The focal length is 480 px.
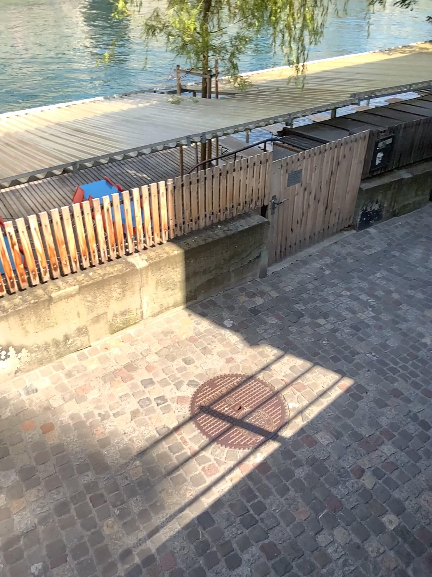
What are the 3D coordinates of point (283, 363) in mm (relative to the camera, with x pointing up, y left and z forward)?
(-639, -561, 4031)

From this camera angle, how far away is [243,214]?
15.0 feet

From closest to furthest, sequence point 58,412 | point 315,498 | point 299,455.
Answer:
point 315,498
point 299,455
point 58,412

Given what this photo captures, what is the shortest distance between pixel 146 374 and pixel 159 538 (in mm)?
1357

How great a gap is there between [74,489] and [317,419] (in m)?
1.74

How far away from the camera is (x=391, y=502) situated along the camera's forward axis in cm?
295

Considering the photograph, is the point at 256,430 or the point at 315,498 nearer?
the point at 315,498

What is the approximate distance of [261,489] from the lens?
3.02 metres

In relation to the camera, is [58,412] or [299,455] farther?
[58,412]

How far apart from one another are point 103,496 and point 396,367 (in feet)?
8.28

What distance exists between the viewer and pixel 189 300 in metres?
4.61

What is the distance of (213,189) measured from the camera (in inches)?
168

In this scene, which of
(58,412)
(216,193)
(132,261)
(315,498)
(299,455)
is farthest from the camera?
(216,193)

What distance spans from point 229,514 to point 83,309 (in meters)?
1.89

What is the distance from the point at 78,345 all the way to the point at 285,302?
2031mm

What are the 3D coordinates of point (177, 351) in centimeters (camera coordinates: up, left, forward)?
(-55, 33, 409)

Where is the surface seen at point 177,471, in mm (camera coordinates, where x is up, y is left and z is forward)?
(-1196, 255, 3113)

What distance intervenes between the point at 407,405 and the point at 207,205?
2.34 meters

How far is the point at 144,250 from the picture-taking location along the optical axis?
3992mm

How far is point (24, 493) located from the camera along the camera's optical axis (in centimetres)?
294

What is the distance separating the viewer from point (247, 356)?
4.09 m

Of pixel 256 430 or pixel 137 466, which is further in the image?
pixel 256 430

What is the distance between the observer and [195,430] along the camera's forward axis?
3.39 m
